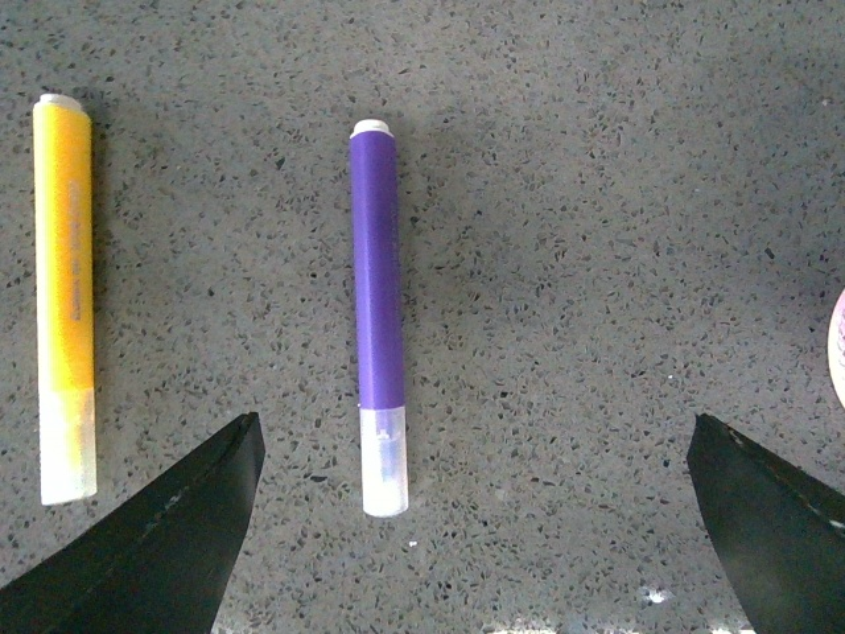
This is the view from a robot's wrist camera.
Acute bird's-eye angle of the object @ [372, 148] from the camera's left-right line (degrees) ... 87
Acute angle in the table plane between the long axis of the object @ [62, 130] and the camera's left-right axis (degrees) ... 88
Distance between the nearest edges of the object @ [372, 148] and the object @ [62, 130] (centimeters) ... 8.6
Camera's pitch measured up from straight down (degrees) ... 6
